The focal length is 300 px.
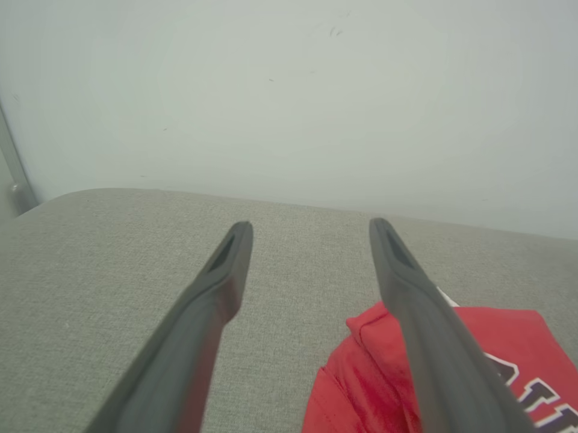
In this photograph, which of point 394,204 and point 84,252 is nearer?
point 84,252

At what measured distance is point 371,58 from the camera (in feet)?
1.655

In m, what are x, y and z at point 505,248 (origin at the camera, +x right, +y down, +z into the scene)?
(0.315, 0.048, 0.392)

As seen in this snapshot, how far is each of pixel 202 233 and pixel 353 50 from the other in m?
0.405

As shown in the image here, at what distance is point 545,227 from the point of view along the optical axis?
2.038 ft

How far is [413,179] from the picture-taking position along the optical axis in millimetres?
604

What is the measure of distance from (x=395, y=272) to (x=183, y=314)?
5.3cm

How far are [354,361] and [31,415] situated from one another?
21.4cm

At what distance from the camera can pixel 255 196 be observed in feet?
2.181

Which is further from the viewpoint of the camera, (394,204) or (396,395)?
(394,204)

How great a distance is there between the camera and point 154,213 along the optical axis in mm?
421

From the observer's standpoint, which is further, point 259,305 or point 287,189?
point 287,189

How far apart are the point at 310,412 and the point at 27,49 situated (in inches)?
30.58

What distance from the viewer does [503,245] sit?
398 mm

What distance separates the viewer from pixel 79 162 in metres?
0.684

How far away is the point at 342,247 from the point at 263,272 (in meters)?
0.107

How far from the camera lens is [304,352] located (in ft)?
0.788

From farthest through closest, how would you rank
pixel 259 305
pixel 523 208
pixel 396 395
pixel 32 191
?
pixel 32 191 > pixel 523 208 > pixel 259 305 > pixel 396 395

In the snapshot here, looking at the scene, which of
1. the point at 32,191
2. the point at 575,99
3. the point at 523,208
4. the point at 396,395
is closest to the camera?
the point at 396,395

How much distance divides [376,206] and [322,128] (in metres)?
0.212

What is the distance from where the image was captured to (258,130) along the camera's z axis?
0.594m

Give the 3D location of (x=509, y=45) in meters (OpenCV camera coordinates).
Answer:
(0.393, -0.309, 0.461)

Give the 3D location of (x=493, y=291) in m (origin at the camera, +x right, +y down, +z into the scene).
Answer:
(0.229, 0.086, 0.304)
